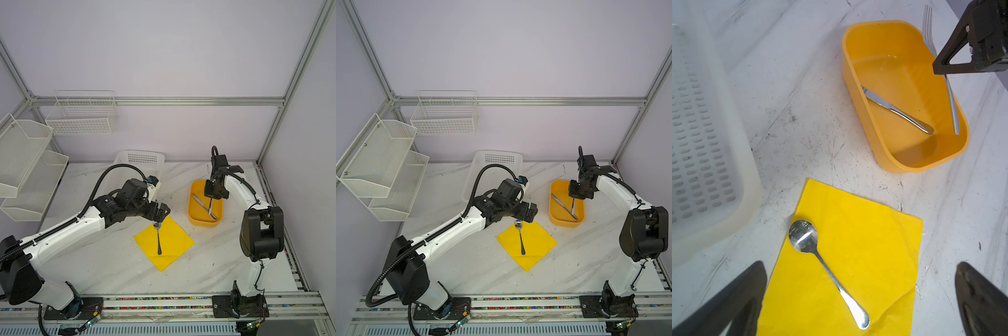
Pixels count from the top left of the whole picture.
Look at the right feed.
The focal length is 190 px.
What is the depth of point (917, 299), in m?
0.284
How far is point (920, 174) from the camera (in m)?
0.340
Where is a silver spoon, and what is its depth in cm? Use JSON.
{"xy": [829, 271], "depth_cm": 25.7}
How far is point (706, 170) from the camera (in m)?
0.246
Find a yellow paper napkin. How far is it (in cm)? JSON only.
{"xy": [860, 232], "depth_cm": 28.2}
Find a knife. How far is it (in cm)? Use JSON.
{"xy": [895, 110], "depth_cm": 35.1}
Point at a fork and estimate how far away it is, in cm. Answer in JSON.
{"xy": [954, 112], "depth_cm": 31.0}
